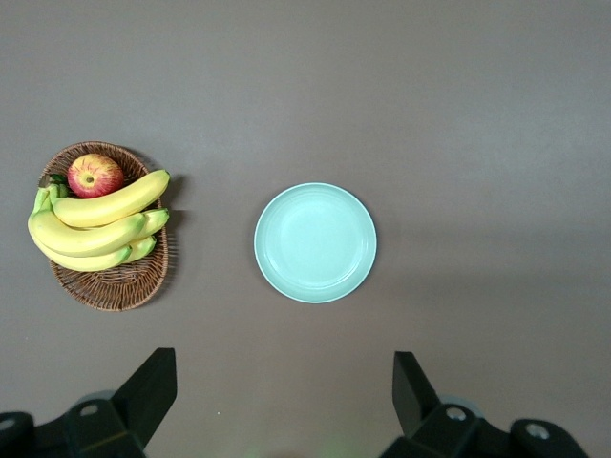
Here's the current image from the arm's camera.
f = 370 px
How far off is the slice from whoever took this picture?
not in the image

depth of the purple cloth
can't see any purple cloth

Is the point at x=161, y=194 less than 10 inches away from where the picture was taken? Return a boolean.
false

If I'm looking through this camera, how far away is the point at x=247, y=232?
about 24.7 inches

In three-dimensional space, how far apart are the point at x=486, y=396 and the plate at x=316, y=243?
about 16.3 inches

